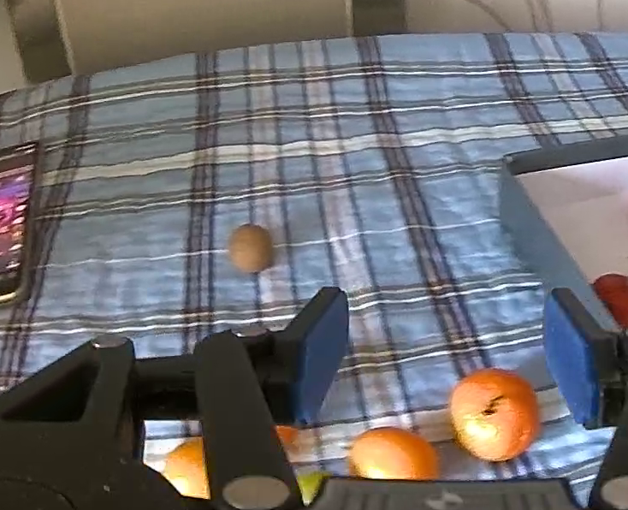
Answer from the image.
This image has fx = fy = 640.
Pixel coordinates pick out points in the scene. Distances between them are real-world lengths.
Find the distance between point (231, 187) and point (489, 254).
6.5 in or so.
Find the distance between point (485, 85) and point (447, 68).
1.3 in or so.
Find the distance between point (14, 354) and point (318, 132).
9.8 in or so.
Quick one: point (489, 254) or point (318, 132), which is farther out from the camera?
The farther one is point (318, 132).
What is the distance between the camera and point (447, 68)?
Close to 18.4 in.
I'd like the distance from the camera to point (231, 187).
About 15.7 in.
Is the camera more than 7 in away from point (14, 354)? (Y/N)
Y
